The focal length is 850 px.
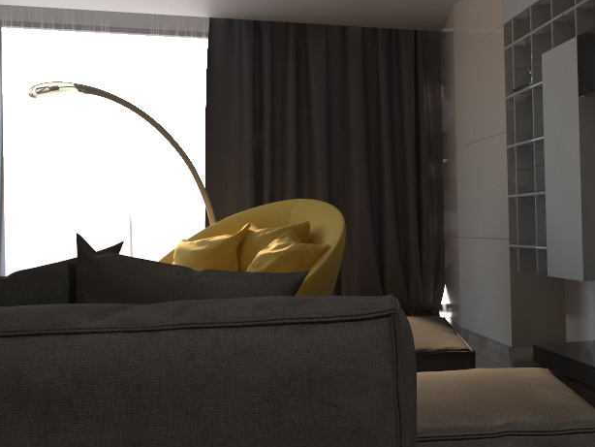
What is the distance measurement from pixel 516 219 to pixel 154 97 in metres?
3.42

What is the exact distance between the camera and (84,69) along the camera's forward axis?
7350 millimetres

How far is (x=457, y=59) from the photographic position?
21.1 feet

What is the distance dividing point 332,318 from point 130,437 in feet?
1.24

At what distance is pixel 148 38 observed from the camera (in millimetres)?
7478

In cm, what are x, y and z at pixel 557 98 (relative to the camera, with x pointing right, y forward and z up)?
(142, 451, 69)

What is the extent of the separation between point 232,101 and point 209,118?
0.80ft

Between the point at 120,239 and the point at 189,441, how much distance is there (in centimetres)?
608

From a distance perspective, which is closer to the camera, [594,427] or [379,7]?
[594,427]

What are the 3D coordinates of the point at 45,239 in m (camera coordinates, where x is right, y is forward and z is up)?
(-1.97, 7.32, -0.13)

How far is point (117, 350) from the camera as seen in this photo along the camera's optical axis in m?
1.51

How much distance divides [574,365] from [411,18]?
147 inches

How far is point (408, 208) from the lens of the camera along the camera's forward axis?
24.6 ft

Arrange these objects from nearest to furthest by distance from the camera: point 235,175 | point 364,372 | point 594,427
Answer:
point 364,372 < point 594,427 < point 235,175

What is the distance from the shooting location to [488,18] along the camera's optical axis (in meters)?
5.66

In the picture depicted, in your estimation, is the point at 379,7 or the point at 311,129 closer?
the point at 379,7

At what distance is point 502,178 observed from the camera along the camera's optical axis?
5469mm

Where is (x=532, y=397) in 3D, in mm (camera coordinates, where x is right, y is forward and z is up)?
(548, 1958, -411)

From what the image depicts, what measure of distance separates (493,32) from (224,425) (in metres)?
4.63

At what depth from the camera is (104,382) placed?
150cm

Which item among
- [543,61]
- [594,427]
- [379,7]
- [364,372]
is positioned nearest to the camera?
[364,372]

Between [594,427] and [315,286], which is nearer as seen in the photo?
[594,427]

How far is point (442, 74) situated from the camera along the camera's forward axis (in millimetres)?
7441
